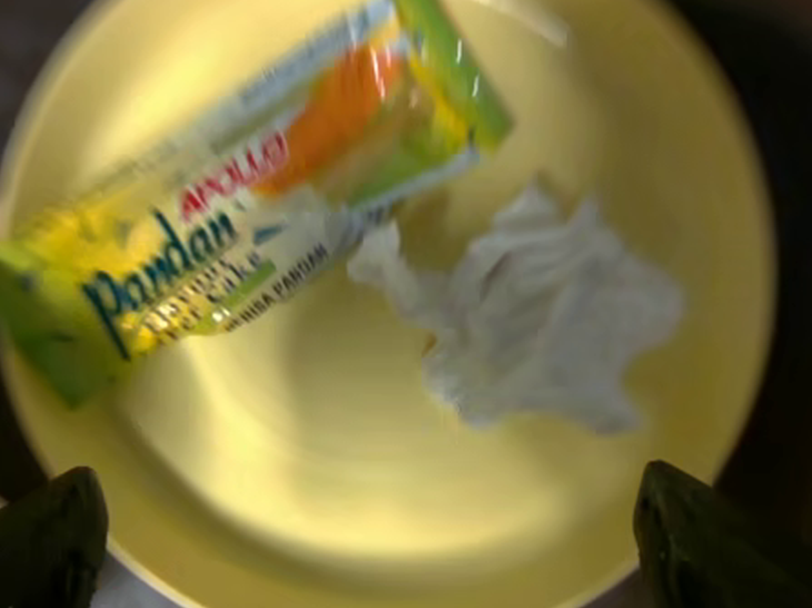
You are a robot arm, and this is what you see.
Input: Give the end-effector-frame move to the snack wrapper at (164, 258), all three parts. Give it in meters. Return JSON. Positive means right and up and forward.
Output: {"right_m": -0.048, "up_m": 0.021, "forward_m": 0.064}
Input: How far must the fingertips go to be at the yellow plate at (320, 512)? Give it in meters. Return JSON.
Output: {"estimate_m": 0.062}
